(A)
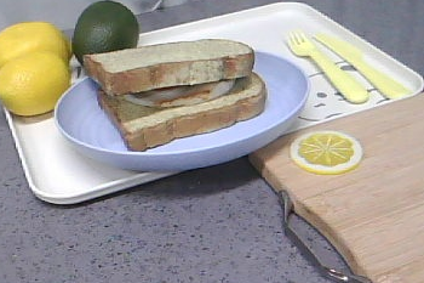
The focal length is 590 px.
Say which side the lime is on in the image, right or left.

left

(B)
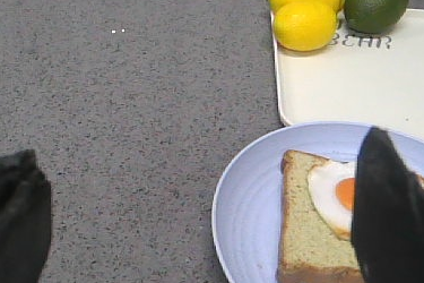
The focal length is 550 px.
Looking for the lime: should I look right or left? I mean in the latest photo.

right

